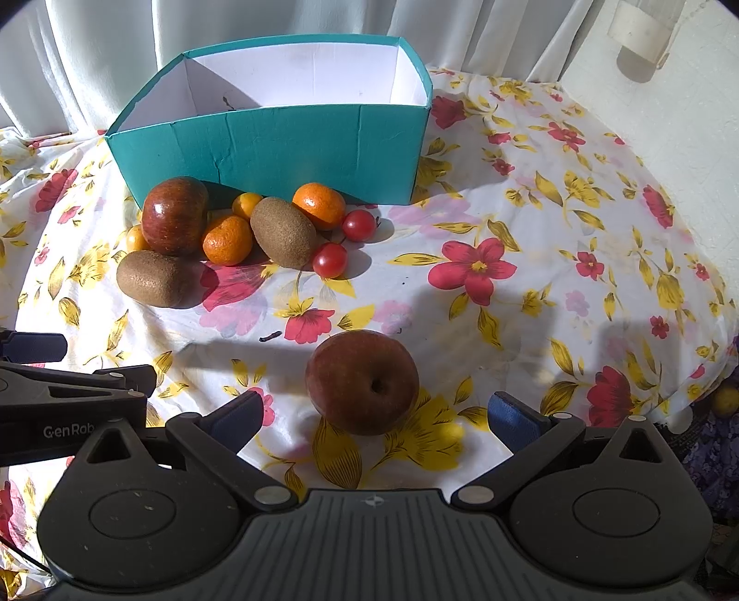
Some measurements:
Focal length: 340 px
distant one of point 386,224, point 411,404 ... Point 386,224.
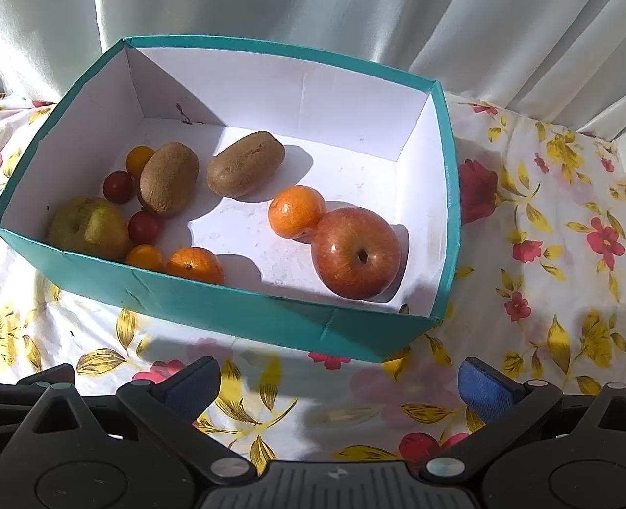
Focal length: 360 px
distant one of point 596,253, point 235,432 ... Point 596,253.
